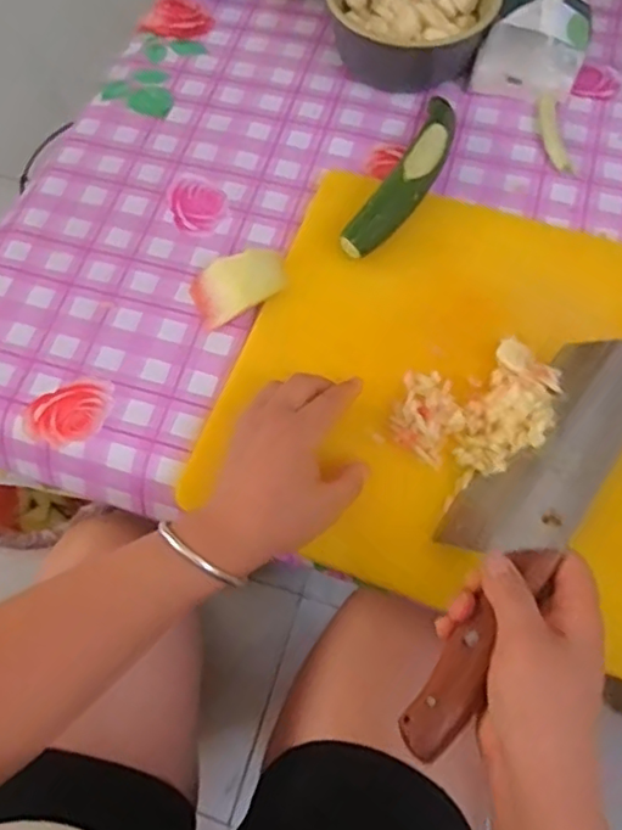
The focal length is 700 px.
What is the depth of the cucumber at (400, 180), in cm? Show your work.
Opposite edges: (453, 107), (352, 258)
Actual span ~ 15.6 cm
Span in pixels = sqrt((453 - 352)**2 + (258 - 107)**2) = 182 px
Depth = focal length * actual span / span in pixels = 700 * 15.6 / 182 = 60.0 cm
